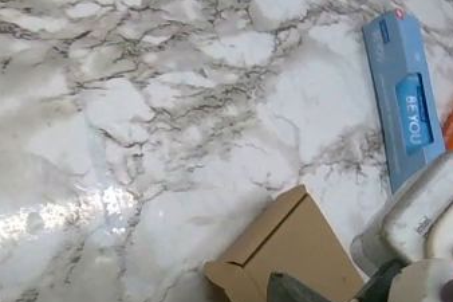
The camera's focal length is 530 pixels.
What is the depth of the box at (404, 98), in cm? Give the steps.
Real span: about 4.9 cm
Opposite edges: (377, 103), (434, 93)
Span in pixels = sqrt((434 - 377)^2 + (103 - 93)^2) = 58 px
Distance = focal length * real span / span in pixels = 530 * 4.9 / 58 = 44.8 cm
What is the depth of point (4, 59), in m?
0.264
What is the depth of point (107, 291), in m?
0.267
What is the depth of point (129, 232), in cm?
28.2
